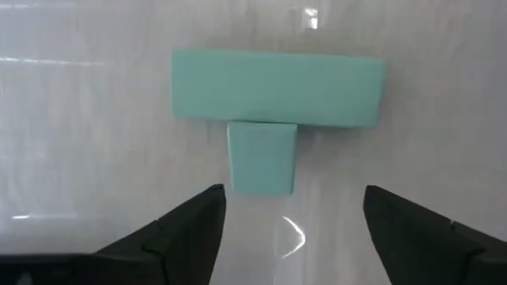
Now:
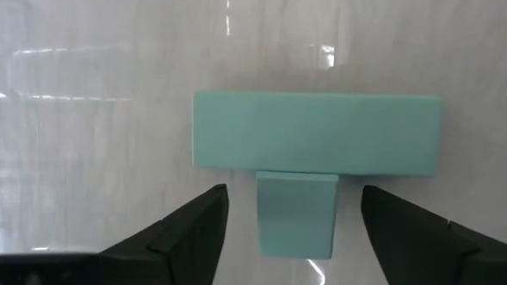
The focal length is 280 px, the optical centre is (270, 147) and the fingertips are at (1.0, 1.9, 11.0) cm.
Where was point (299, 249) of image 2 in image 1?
[266, 186]
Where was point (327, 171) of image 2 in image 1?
[288, 122]
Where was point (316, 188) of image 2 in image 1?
[279, 135]
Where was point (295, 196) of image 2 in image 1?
[262, 142]
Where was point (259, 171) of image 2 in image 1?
[231, 122]
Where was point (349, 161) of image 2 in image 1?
[307, 113]
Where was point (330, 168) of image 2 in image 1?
[291, 119]
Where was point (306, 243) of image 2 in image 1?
[271, 181]
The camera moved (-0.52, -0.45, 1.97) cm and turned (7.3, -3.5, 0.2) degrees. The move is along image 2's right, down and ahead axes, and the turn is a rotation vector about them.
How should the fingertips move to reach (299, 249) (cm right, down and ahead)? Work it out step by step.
Match in image 1: (266, 186)
Lens distortion: small
Corrected for the turn = (266, 186) rotated by (-7.3, 3.5, -0.2) degrees = (283, 223)
Parallax in y = 223 - 249 = -26 px
Pixels from centre = 223 - 147 = 76 px
Depth = (focal length · move down - pixels from centre · move ahead) / parallax = (280 · (-0.45) - 76 · 1.97) / (-26) = (-126 - 149.72) / (-26) = -275.72 / (-26) = 10.6 cm
Right of the camera = (x - centre x) · depth / focal length = (299 - 270) · 10.6 / 280 = 1.1 cm
Down from the camera = (y - centre y) · depth / focal length = (249 - 147) · 10.6 / 280 = 3.9 cm
Offset = (right, down, depth) - fingertips = (1.1, 3.9, 10.6) - (1.0, 1.9, 11.0) = (0.1, 2.0, -0.4) cm
Between the fingers? maybe
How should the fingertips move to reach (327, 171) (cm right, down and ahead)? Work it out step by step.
Match in image 1: (288, 122)
Lens distortion: small
Corrected for the turn = (288, 122) rotated by (-7.3, 3.5, -0.2) degrees = (305, 158)
Parallax in x = 305 - 327 = -22 px
Pixels from centre = 305 - 270 = 35 px
Depth = (focal length · move right - pixels from centre · move ahead) / parallax = (280 · (-0.52) - 35 · 1.97) / (-22) = (-145.6 - 68.95) / (-22) = -214.55 / (-22) = 9.8 cm
Right of the camera = (x - centre x) · depth / focal length = (327 - 270) · 9.8 / 280 = 2.0 cm
Down from the camera = (y - centre y) · depth / focal length = (171 - 147) · 9.8 / 280 = 0.8 cm
Offset = (right, down, depth) - fingertips = (2.0, 0.8, 9.8) - (1.0, 1.9, 11.0) = (1.0, -1.1, -1.2) cm
Between the fingers? maybe
